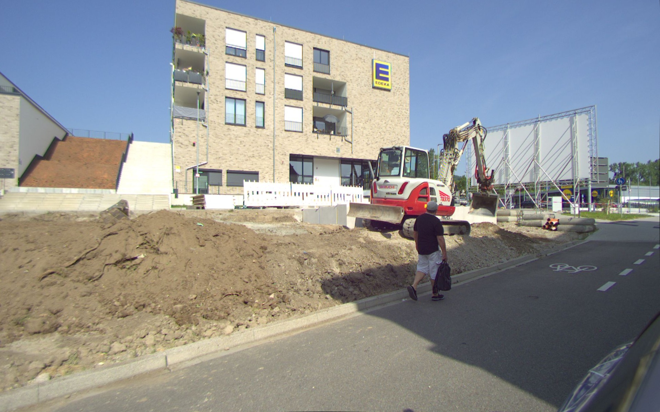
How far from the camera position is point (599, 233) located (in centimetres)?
1514

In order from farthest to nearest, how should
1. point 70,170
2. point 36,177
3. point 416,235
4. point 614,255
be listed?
point 70,170
point 36,177
point 614,255
point 416,235

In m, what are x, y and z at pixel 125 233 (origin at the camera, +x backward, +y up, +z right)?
(-5.34, -0.47, -3.13)

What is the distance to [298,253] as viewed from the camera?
21.3ft

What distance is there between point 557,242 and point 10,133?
34091 millimetres

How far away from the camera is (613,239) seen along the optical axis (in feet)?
44.9

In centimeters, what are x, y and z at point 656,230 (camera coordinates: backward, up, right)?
(-1487, -119, 1442)

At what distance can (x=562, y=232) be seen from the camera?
1565 cm

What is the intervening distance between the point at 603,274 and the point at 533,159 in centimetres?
1227

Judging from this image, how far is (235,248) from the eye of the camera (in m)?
6.13

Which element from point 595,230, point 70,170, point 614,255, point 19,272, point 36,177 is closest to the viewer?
point 19,272

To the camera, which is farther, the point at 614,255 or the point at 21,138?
the point at 21,138

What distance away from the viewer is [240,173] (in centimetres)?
3120

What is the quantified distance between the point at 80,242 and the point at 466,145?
10.7 meters

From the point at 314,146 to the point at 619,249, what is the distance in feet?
86.8

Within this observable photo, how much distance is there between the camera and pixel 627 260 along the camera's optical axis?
912cm

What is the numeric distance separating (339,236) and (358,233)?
36.7 inches

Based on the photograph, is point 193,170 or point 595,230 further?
point 193,170

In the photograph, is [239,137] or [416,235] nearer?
[416,235]

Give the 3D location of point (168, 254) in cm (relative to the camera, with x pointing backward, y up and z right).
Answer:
(-543, -80, -250)

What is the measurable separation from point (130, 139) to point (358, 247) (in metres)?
38.1

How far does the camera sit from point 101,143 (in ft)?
120

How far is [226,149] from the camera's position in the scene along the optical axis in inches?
1201
